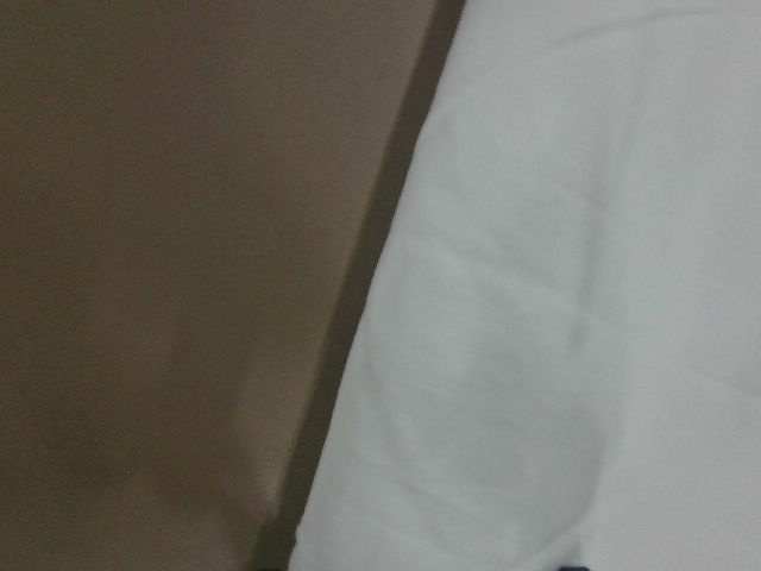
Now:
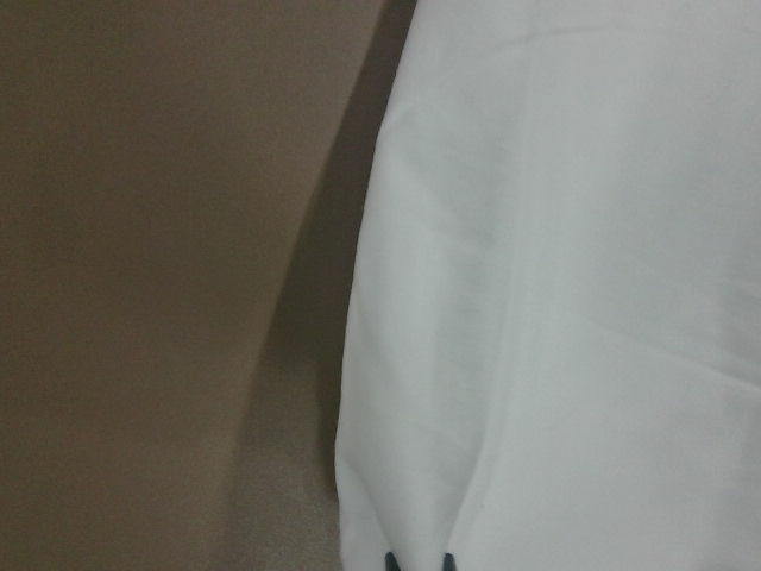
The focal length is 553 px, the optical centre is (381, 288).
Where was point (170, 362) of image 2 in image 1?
[189, 419]
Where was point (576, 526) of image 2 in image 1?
out of view
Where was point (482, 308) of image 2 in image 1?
[557, 355]
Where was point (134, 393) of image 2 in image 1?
[147, 455]
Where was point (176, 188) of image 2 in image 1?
[198, 215]
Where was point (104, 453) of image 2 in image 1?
[111, 525]
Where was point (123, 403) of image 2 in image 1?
[133, 467]
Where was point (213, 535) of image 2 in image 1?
out of view
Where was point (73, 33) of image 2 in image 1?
[79, 34]
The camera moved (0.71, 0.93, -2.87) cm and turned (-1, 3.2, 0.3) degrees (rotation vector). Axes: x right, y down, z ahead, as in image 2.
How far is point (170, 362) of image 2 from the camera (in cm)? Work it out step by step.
In image 1: (189, 419)
Lens distortion: small
Corrected for the turn = (189, 419) rotated by (1, -3.2, -0.3) degrees = (155, 413)
Disparity in y = 413 - 362 = 51 px
Pixels from centre = 413 - 288 = 125 px
Depth = (focal length * move down - pixels from centre * move ahead) / disparity = (553 * 0.93 - 125 * (-2.87)) / 51 = (514.29 - (-358.75)) / 51 = 873.04 / 51 = 17.1 cm
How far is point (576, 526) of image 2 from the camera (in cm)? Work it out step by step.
In image 1: out of view, so can't triangulate
Estimated depth: about 21.9 cm
